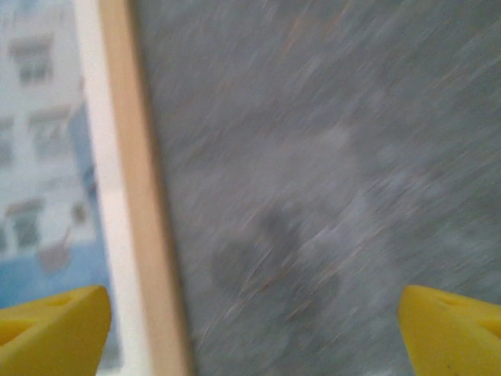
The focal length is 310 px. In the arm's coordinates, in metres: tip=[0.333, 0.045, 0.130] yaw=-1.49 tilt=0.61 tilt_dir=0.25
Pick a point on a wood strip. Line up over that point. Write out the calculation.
Wood strip: at (153, 250)
Spot straight below the gripper: (274, 261)
Offset right in the image ≈ -0.085 m
Offset up in the image ≈ 0.007 m
Image right, in the arm's axes = (cos(yaw), sin(yaw)) = (cos(-1.49), sin(-1.49)) = (0.081, -0.997)
Image up, in the arm's axes = (-sin(yaw), cos(yaw)) = (0.997, 0.081)
Move = offset right · image right + offset up · image up = -0.085 · (0.081, -0.997) + 0.007 · (0.997, 0.081) = (0.000, 0.085) m
Target = tip + move = (0.333, 0.045) + (0.000, 0.085) = (0.333, 0.130) m
Length of the move = √(0.000² + 0.085²) = 0.085 m
Lined up before the move (within 0.02 m)? 0.085 ≥ 0.02, so no
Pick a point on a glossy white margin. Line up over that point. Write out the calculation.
Glossy white margin: at (136, 362)
Spot straight below the gripper: (274, 261)
Offset right in the image ≈ -0.094 m
Offset up in the image ≈ -0.069 m
Image right, in the arm's axes = (cos(yaw), sin(yaw)) = (cos(-1.49), sin(-1.49)) = (0.081, -0.997)
Image up, in the arm's axes = (-sin(yaw), cos(yaw)) = (0.997, 0.081)
Move = offset right · image right + offset up · image up = -0.094 · (0.081, -0.997) + (-0.069) · (0.997, 0.081) = (-0.076, 0.088) m
Target = tip + move = (0.333, 0.045) + (-0.076, 0.088) = (0.257, 0.133) m
Length of the move = √((-0.076)² + 0.088²) = 0.116 m
Lined up before the move (within 0.02 m)? 0.116 ≥ 0.02, so no
